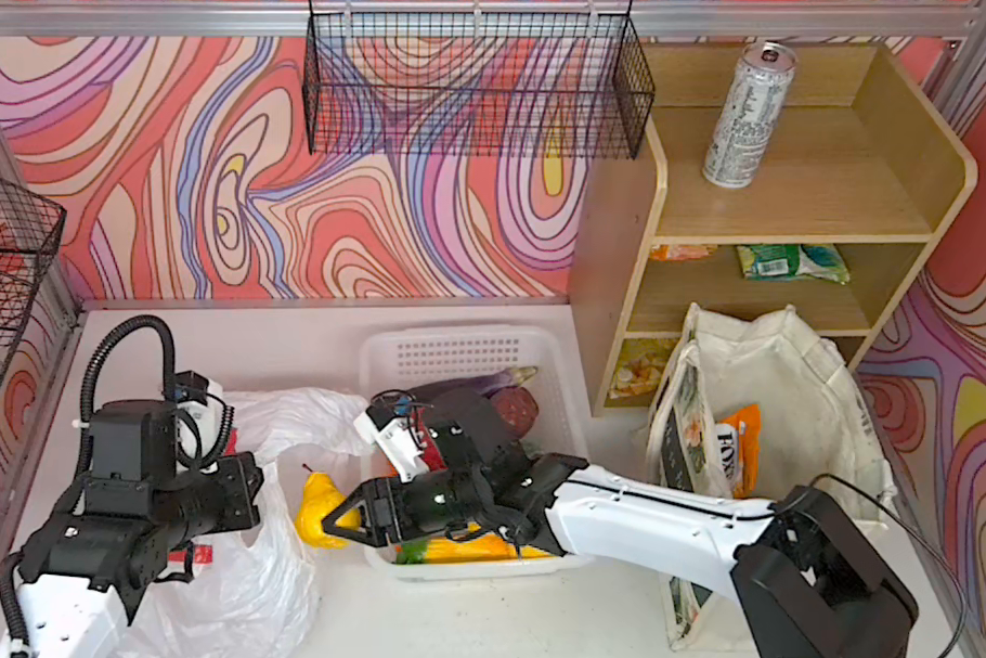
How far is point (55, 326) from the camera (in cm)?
125.8
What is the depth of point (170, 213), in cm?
115.5
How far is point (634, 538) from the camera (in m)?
0.602
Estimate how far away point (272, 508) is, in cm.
78.6
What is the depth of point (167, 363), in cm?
67.0
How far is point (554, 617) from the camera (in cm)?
91.5
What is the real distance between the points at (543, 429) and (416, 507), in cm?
31.7
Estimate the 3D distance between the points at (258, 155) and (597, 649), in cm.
76.8
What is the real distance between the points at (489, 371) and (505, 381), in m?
0.037
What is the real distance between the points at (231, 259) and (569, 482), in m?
0.745
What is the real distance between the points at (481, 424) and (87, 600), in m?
0.346
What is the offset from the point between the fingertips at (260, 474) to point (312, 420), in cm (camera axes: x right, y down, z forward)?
4.8, -5.3, 3.7
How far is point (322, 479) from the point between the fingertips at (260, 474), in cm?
8.3
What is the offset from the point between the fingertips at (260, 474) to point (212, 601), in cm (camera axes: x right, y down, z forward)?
-2.9, 10.7, -7.7
